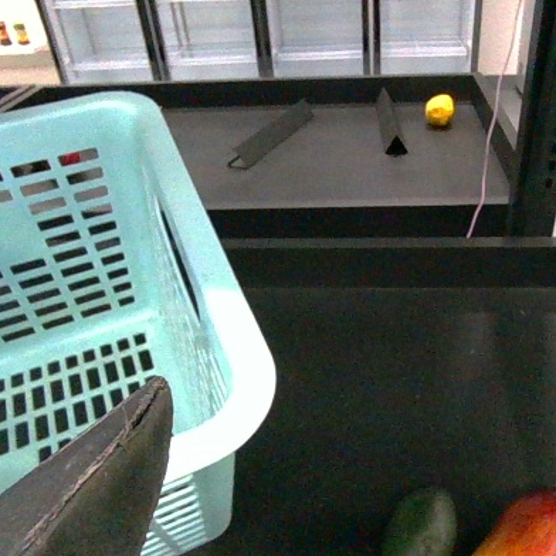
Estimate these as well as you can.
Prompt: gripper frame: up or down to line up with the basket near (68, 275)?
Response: down

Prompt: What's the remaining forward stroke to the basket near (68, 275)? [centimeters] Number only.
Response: 29.4

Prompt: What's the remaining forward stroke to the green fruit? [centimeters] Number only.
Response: 20.6

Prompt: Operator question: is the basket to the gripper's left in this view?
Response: yes

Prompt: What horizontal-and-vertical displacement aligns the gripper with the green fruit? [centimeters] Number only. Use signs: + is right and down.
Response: [4.0, 33.8]

